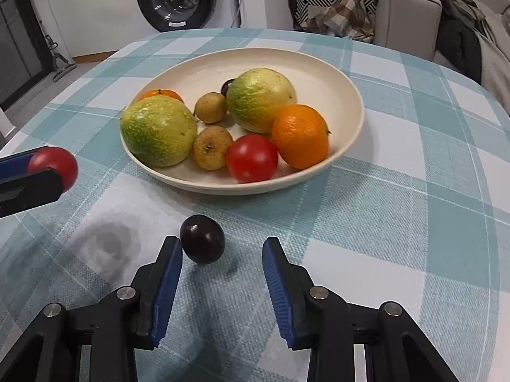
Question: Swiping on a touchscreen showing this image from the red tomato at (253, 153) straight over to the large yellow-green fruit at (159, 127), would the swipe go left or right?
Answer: left

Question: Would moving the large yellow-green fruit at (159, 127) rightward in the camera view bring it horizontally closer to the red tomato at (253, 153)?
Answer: yes

